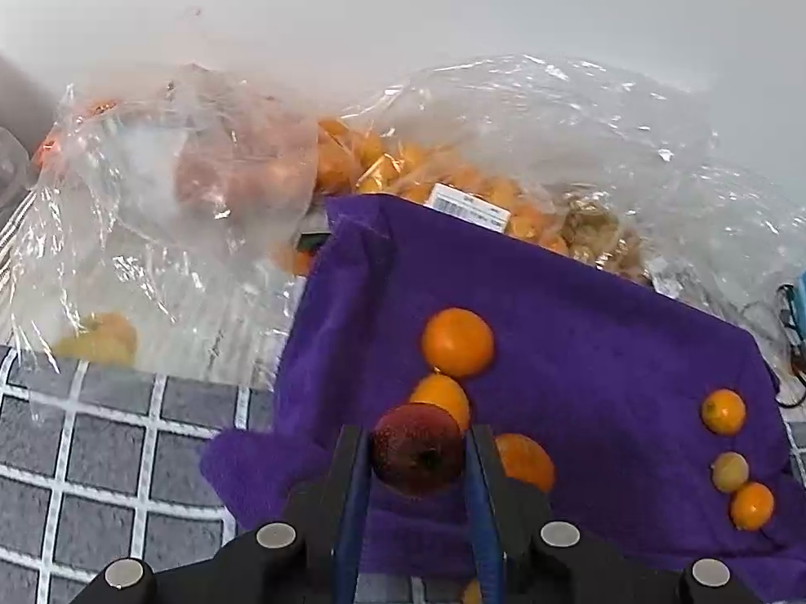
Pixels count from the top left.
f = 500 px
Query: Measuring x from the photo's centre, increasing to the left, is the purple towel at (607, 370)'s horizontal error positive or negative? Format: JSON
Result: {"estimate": "negative"}
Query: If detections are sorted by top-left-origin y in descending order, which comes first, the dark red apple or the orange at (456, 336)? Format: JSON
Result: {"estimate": "the dark red apple"}
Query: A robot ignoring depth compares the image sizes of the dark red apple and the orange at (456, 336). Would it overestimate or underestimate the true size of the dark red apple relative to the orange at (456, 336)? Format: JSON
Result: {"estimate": "overestimate"}
